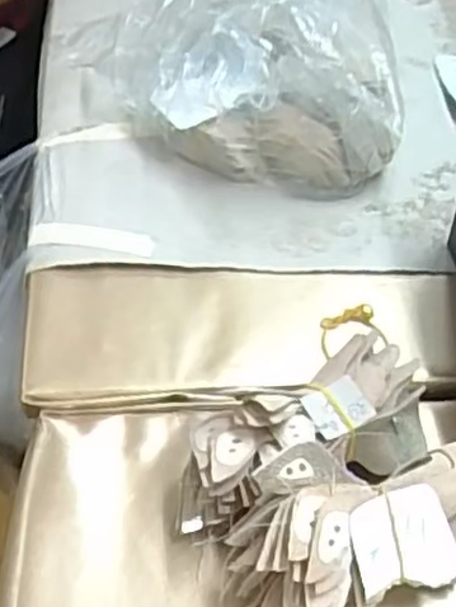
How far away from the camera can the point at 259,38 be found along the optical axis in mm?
566

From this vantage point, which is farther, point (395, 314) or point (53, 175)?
point (53, 175)

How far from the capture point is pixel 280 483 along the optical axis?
357 mm

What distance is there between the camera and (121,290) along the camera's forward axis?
1.698ft

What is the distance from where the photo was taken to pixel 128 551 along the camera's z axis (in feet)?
1.317

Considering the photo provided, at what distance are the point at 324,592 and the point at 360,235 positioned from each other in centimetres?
28.6

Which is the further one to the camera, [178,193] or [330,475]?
[178,193]

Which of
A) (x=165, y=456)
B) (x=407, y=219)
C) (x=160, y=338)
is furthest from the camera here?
(x=407, y=219)

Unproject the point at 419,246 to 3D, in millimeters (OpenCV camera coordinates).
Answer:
(131, -37, 552)

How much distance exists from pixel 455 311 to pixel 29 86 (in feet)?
1.947

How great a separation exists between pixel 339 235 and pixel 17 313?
0.784 feet

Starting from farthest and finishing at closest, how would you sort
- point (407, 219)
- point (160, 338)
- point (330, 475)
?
point (407, 219)
point (160, 338)
point (330, 475)

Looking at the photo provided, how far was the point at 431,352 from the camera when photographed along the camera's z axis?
0.490 metres

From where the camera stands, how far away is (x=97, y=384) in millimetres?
463

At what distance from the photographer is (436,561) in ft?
1.178

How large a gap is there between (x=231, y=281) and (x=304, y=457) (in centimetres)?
18.8

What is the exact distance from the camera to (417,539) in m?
0.360

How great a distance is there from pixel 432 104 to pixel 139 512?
1.392 ft

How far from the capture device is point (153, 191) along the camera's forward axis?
589mm

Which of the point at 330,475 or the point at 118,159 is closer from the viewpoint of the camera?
the point at 330,475

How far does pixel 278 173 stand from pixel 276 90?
2.47 inches

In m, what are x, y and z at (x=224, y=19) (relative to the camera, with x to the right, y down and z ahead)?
(-0.001, -0.186, 0.571)

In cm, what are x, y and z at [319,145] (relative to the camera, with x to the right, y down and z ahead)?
(6.2, -10.3, 55.2)
